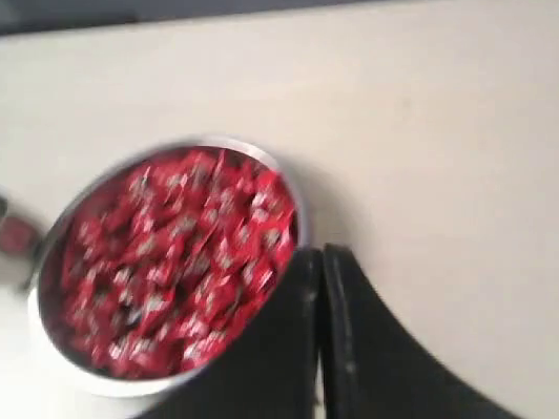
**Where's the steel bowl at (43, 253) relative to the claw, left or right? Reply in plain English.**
Pretty sure it's left.

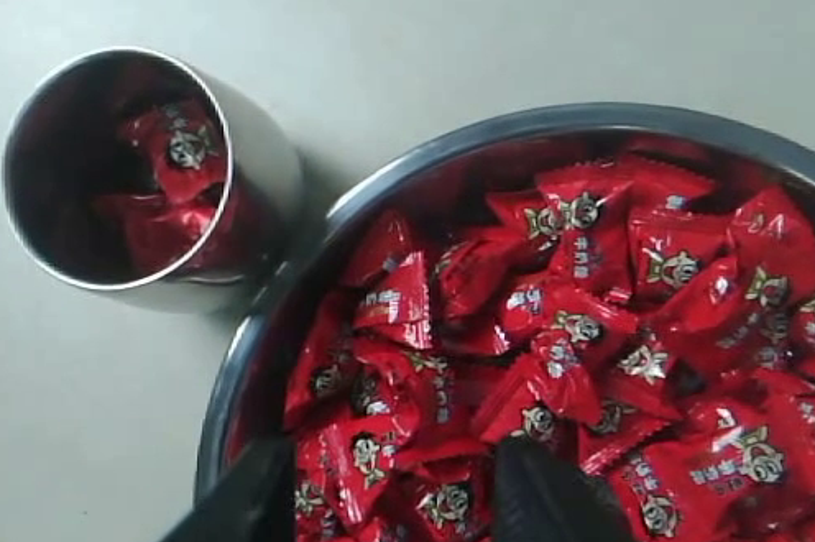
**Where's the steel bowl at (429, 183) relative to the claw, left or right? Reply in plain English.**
Pretty sure it's right.

